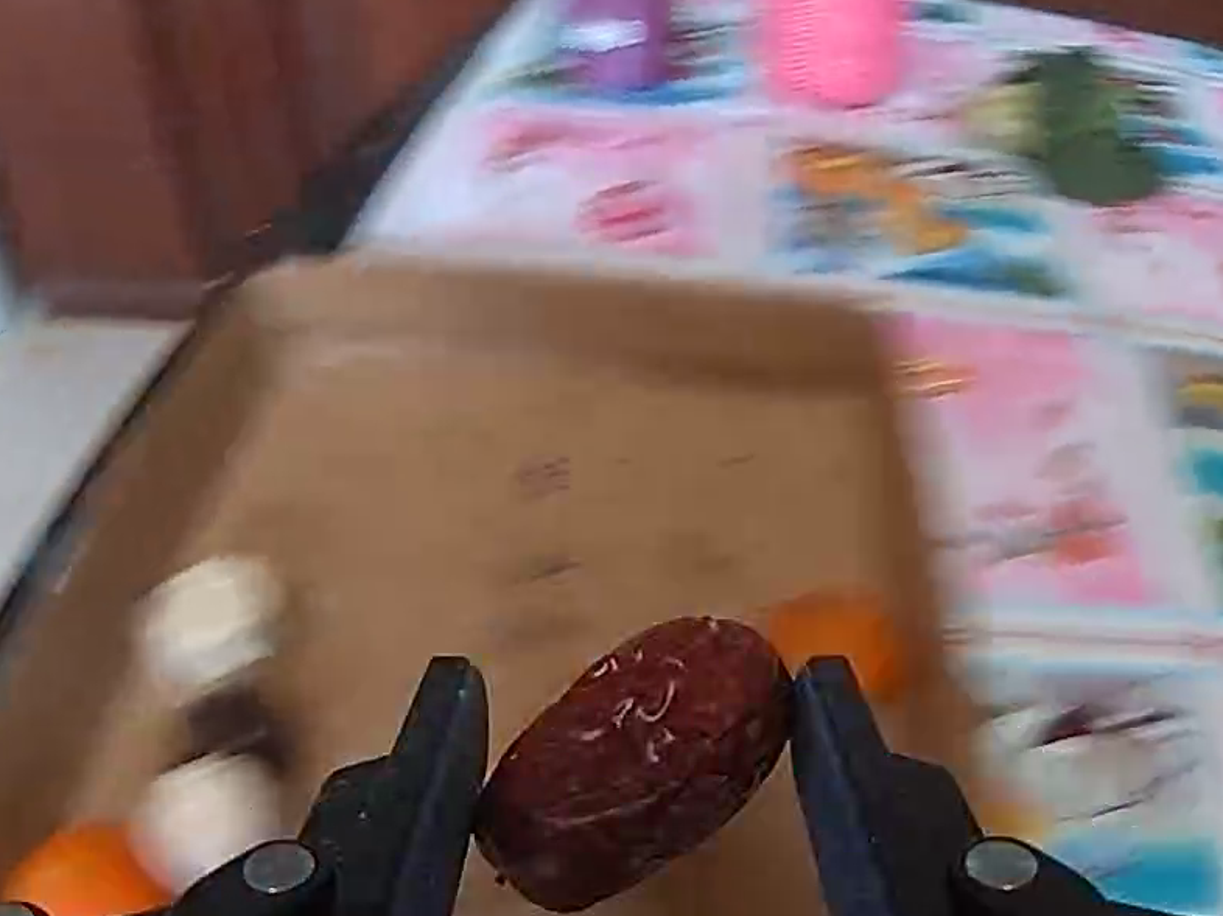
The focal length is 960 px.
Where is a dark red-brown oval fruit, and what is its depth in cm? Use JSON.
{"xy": [665, 734], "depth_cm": 11.3}
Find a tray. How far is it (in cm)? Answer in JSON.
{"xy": [509, 468], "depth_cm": 27.9}
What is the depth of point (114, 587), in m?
0.220
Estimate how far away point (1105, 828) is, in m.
0.196
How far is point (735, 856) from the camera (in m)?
0.192
